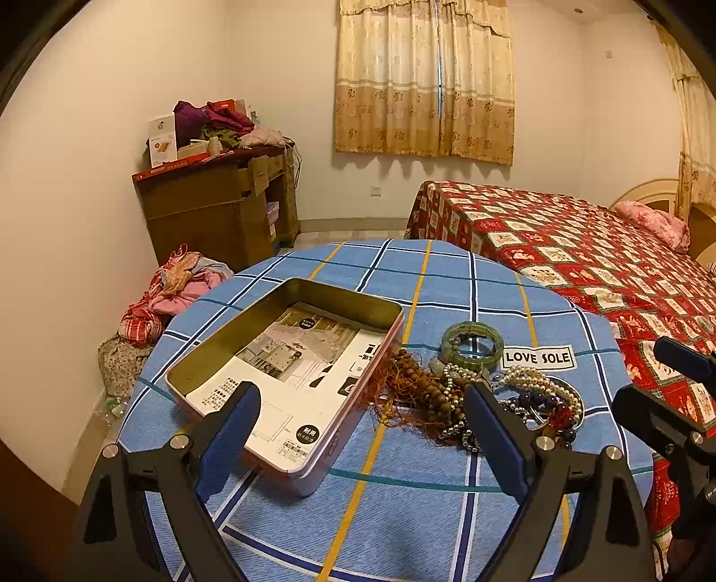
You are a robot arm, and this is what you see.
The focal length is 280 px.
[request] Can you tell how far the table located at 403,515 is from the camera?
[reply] 14.5 centimeters.
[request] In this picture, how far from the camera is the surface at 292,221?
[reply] 202.5 centimeters.
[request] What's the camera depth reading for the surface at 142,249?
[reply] 101.8 centimeters.
